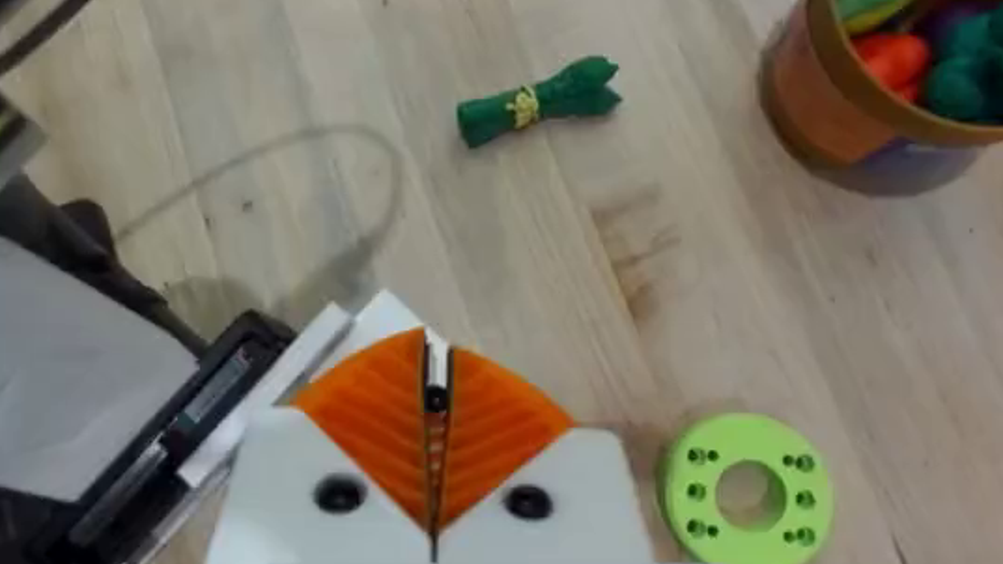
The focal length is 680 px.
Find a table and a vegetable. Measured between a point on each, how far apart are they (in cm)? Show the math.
Table: pixel (746, 316), depth ≈ 40.6 cm
Vegetable: pixel (540, 99), depth ≈ 41.2 cm
Difference across the image ≈ 17.8 cm
Depth difference = 41.2 - 40.6 = 0.6 cm
Total distance = sqrt(difference across the image^2 + depth difference^2) = sqrt(17.8^2 + 0.6^2) = 17.8 cm
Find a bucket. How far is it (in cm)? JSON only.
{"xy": [830, 83], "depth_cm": 34.8}
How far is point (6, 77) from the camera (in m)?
0.456
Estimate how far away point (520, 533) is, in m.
0.119
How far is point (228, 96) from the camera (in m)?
0.445
